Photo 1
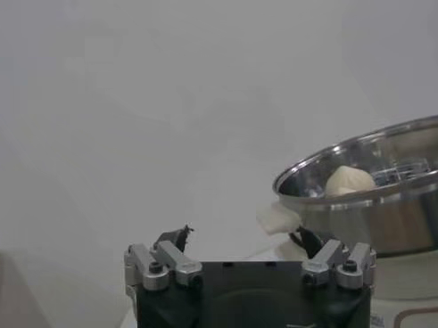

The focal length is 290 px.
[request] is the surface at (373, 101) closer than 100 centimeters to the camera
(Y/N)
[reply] Y.
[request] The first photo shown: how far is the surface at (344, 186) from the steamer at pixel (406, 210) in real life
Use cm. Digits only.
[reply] 15.7
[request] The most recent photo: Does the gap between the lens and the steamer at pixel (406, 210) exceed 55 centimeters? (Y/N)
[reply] N.
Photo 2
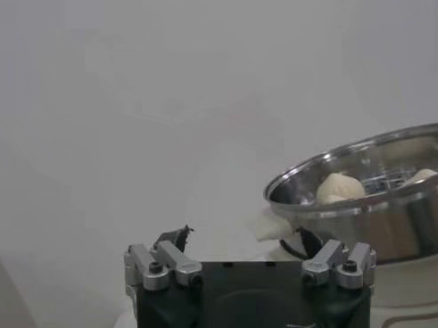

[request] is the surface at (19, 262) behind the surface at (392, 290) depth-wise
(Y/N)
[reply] Y.
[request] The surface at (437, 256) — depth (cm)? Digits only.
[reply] 28.7
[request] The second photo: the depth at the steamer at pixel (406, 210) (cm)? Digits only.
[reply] 28.4
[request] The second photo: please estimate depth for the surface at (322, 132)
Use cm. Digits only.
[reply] 70.6
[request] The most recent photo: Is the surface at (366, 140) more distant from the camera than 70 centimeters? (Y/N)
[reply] N.
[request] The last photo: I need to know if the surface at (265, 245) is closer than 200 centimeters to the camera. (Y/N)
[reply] Y.
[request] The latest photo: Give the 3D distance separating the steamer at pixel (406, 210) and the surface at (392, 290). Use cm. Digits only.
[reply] 9.5
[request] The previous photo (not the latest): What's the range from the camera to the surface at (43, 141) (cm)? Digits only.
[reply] 66.5
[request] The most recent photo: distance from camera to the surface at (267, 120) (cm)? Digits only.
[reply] 69.7
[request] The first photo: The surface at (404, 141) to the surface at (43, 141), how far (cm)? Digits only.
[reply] 72.3
